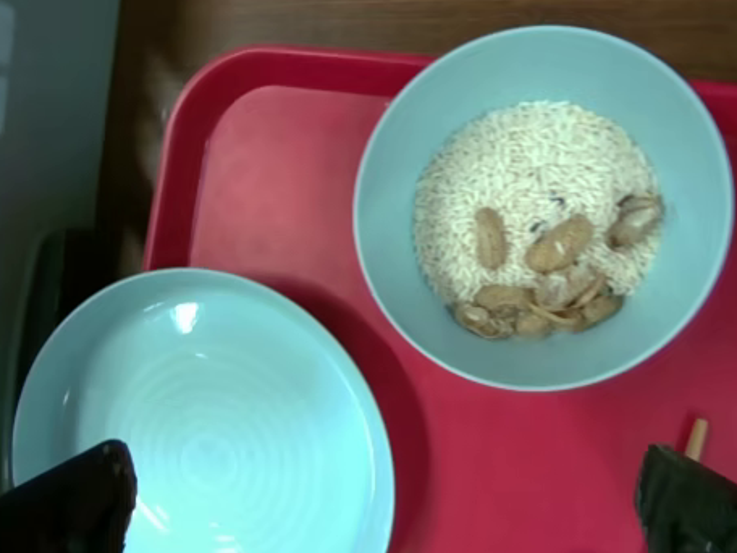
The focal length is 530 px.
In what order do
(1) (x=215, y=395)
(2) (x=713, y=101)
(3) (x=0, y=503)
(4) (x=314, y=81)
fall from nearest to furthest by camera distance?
(3) (x=0, y=503)
(2) (x=713, y=101)
(4) (x=314, y=81)
(1) (x=215, y=395)

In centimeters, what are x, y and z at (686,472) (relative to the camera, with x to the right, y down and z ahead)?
(4.9, 3.0, 7.9)

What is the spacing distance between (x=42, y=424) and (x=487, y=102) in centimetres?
25.9

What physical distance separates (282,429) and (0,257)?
15.4 centimetres

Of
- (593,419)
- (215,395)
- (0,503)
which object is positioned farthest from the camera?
(215,395)

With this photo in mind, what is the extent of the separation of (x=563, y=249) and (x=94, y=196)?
0.241 m

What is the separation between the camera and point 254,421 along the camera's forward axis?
0.253 m

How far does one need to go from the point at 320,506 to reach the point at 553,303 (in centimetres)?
14.2

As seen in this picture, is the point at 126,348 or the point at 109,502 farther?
the point at 126,348

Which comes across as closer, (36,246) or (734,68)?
(734,68)

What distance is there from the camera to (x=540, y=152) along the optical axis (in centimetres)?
19.8

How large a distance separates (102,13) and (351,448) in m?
0.252

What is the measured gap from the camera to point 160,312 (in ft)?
0.851

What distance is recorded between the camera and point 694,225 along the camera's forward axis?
165 mm

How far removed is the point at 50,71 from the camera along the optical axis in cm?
25.4

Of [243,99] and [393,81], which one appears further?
[243,99]

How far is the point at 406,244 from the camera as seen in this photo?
21.1cm

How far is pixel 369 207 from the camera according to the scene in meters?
0.190

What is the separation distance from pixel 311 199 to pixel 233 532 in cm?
16.6

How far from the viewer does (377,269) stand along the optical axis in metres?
0.191

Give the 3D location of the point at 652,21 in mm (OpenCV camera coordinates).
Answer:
(111, -99, 199)

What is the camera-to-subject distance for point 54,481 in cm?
7.6

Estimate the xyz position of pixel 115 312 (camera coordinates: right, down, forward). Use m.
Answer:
(-0.120, 0.017, 0.252)
